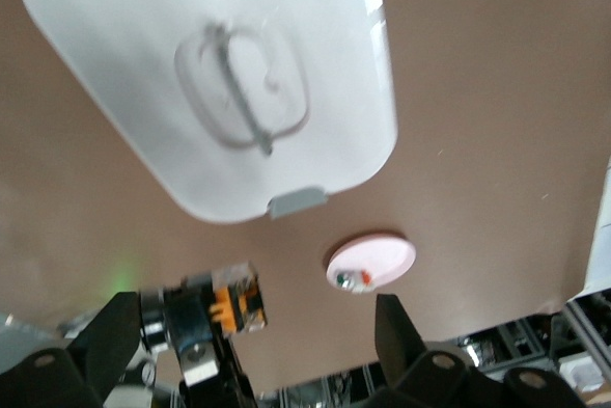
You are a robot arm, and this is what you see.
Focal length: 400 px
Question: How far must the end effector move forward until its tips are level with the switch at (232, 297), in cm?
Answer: Approx. 6.9 cm

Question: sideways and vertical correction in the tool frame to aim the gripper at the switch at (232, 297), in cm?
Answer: 1.9 cm left; 2.2 cm down

